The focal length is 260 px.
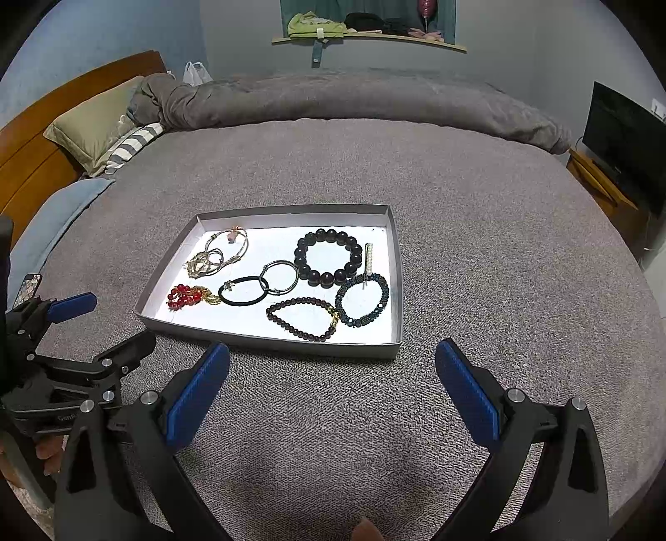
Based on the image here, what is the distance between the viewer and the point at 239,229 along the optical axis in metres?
0.362

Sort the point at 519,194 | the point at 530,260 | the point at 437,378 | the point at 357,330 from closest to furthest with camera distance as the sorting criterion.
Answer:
1. the point at 437,378
2. the point at 357,330
3. the point at 530,260
4. the point at 519,194

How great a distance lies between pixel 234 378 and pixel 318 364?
80mm

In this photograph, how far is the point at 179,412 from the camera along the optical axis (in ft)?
0.198

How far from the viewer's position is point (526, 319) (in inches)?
8.67

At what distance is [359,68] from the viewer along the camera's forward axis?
1035mm

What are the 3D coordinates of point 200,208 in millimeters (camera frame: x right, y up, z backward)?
(-238, 117, -418)

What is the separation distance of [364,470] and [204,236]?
1.220 ft

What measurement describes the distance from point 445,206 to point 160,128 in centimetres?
116.6

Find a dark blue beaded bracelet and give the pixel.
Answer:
(362, 299)

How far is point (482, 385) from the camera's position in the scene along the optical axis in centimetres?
6.8

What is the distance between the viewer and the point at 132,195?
0.509m

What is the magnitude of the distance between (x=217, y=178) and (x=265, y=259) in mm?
301

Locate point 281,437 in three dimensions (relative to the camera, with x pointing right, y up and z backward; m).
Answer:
(-0.040, -0.136, -0.177)

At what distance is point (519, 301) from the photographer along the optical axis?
0.237 meters

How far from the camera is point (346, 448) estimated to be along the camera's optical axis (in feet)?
0.556

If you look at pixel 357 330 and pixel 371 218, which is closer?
pixel 357 330

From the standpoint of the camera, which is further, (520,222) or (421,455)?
(520,222)
